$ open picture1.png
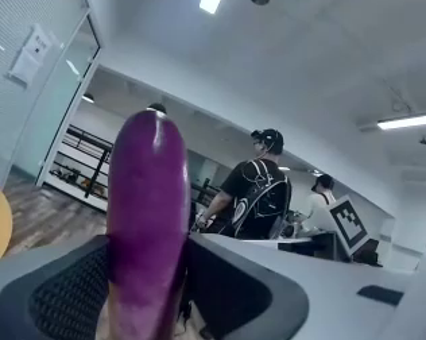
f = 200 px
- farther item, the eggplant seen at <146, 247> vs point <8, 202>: point <8, 202>
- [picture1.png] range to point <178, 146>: 11 centimeters
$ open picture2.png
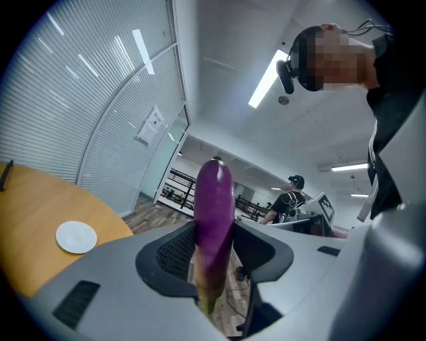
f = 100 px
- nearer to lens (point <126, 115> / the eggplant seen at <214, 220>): the eggplant seen at <214, 220>
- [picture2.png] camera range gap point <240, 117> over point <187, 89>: 97 centimeters
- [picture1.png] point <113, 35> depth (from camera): 248 centimeters
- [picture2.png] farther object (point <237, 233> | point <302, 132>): point <302, 132>
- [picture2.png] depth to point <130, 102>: 71 centimeters
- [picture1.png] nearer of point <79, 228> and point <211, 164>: point <79, 228>
